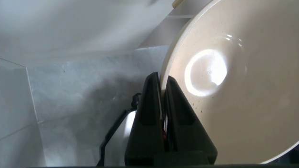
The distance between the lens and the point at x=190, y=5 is 17.3 in.
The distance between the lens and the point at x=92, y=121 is 28.2 in.
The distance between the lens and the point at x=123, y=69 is 30.8 in.
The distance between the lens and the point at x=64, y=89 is 27.0 in.
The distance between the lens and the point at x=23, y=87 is 23.5 in.
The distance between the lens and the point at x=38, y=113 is 25.4 in.
